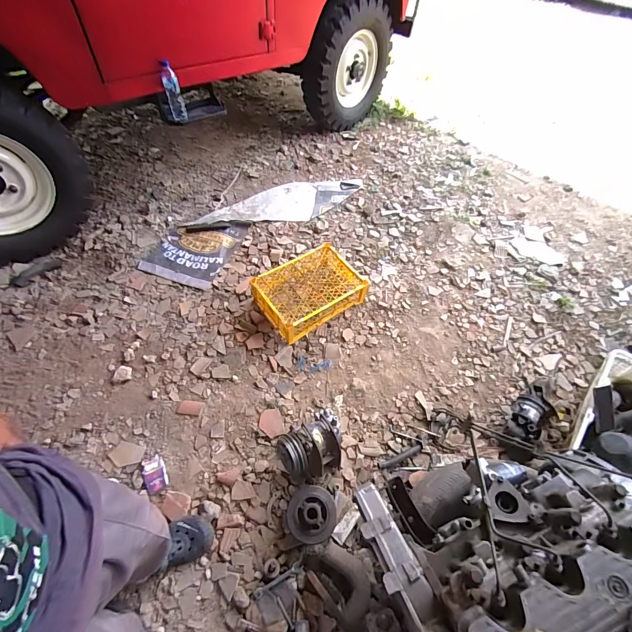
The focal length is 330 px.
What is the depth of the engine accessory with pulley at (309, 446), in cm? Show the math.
Edge pixels: (319, 412), (319, 479)
Actual size: about 22.7 cm
Size in pixels = 479 - 412 = 67 px
Distance from the camera = focal length * actual size / size in pixels = 330 * 22.7 / 67 = 111.8 cm
